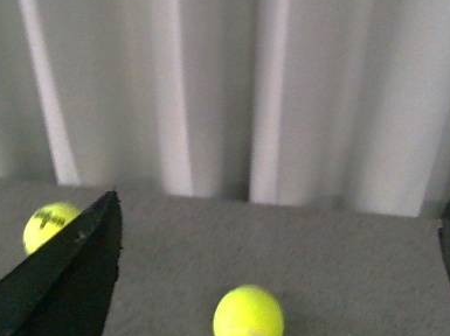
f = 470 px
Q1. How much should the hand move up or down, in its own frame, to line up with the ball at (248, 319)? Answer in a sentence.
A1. The up/down move of the end effector in its own frame that lines it up with the ball at (248, 319) is 12.5 in down.

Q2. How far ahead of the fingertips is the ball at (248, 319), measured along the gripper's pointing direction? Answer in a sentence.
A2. Projected onto the approach axis, the distance from the fingertips to the ball at (248, 319) comes to 7.6 in.

